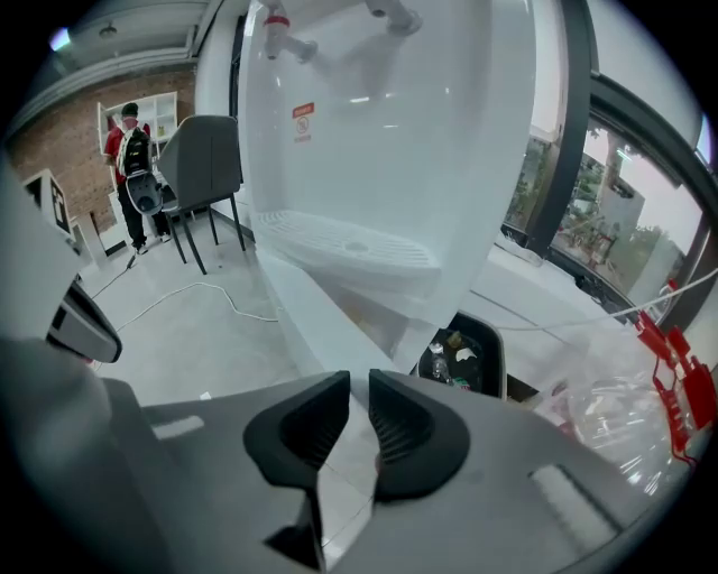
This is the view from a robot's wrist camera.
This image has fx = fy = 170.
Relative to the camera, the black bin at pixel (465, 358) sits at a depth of 378 mm.
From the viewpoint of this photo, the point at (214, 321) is 583 mm away.
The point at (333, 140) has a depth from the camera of 131 mm.
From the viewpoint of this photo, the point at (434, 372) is 340 mm away.
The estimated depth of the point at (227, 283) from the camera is 774 mm.
